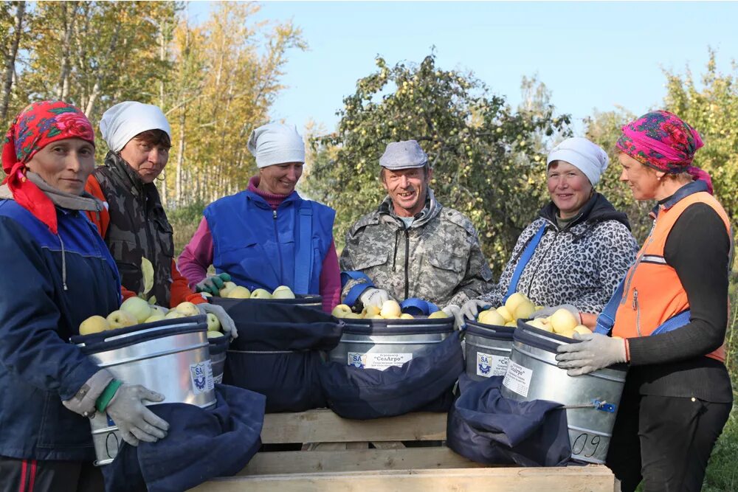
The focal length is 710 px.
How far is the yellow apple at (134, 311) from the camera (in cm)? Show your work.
Edges: (125, 299), (148, 317)
Physical size ≈ 9.1 cm
Size in the image = √((148 - 125)² + (317 - 299)²) = 29 px
Depth = focal length × physical size / size in the image = 710 × 9.1 / 29 = 222.8 cm
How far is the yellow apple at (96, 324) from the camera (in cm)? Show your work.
Edges: (78, 329), (109, 323)
Physical size ≈ 9.1 cm
Size in the image = √((109 - 78)² + (329 - 323)²) = 32 px
Depth = focal length × physical size / size in the image = 710 × 9.1 / 32 = 201.9 cm
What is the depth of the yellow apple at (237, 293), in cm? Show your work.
Edges: (220, 292), (250, 292)
Physical size ≈ 12.3 cm
Size in the image = 250 - 220 = 30 px
Depth = focal length × physical size / size in the image = 710 × 12.3 / 30 = 291.1 cm
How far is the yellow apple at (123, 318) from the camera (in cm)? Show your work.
Edges: (108, 325), (136, 320)
Physical size ≈ 8.6 cm
Size in the image = √((136 - 108)² + (325 - 320)²) = 28 px
Depth = focal length × physical size / size in the image = 710 × 8.6 / 28 = 218.1 cm
